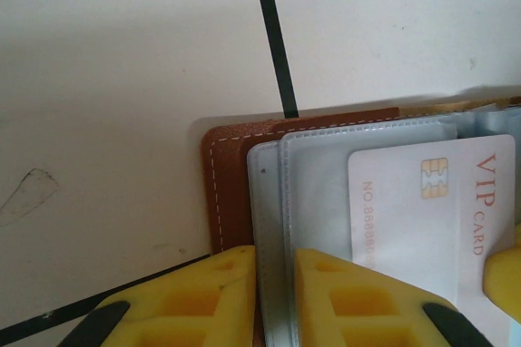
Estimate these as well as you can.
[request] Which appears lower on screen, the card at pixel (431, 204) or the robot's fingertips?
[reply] the robot's fingertips
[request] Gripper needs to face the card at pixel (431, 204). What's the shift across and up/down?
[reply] right: 44 millimeters and up: 9 millimeters
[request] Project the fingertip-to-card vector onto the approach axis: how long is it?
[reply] 14 millimeters
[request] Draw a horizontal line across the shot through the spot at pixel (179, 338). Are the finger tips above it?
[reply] yes
